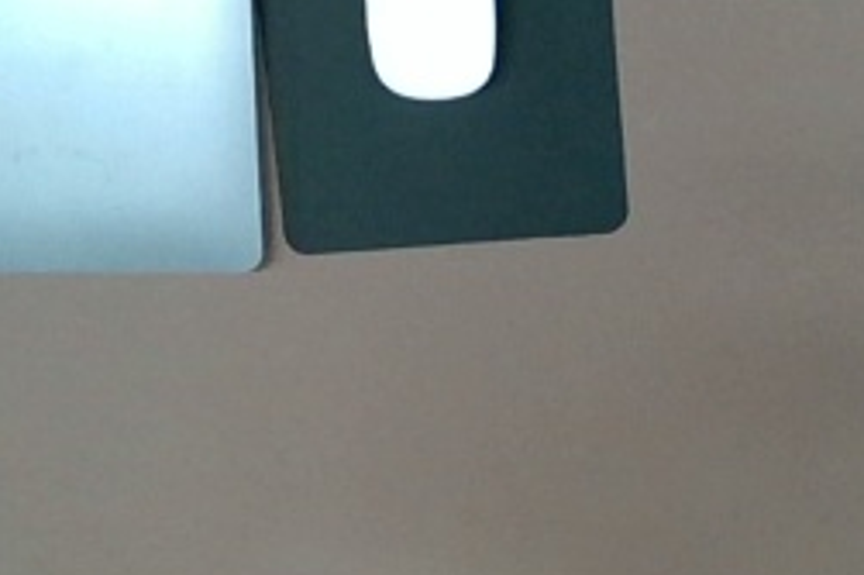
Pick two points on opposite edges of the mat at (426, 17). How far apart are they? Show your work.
Real size: about 16.3 cm
Opposite edges: (259, 29), (609, 4)
Size in pixels = sqrt((609 - 259)^2 + (29 - 4)^2) = 351 px
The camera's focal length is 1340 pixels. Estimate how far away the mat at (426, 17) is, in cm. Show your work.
Distance = focal length * real size / size in pixels = 1340 * 16.3 / 351 = 62.2 cm
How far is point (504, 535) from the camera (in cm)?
65.6
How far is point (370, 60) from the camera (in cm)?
62.2
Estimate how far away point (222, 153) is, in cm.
62.5
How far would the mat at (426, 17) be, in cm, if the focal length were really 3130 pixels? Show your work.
Distance = focal length * real size / size in pixels = 3130 * 16.3 / 351 = 145.4 cm
